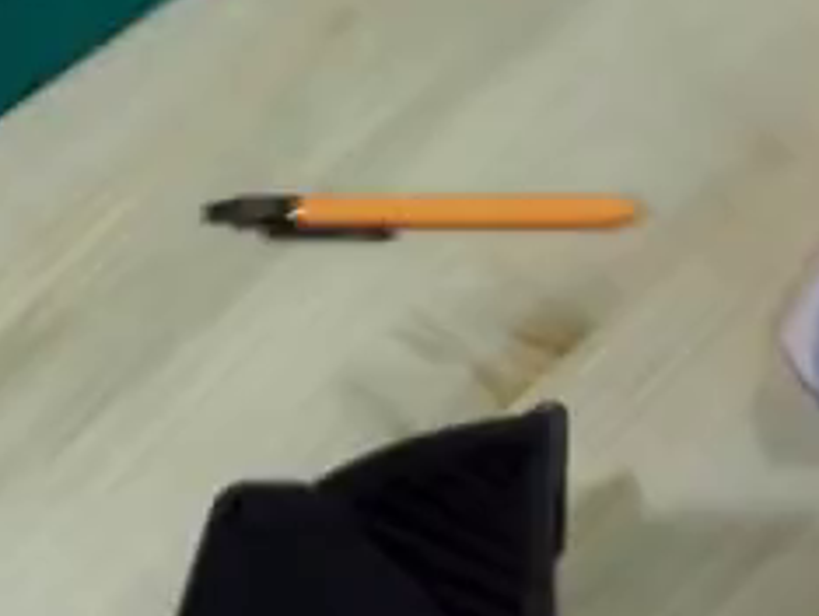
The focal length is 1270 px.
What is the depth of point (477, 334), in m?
0.411
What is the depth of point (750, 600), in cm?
38.7
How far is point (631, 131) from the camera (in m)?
0.418
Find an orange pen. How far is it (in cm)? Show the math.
Location: (372, 218)
Edge pixels: (208, 219), (638, 215)
Apparent size = √((638 - 208)² + (219 - 215)²) = 430 px
Physical size ≈ 14.4 cm
Distance from the camera = focal length · physical size / apparent size = 1270 · 14.4 / 430 = 42.5 cm
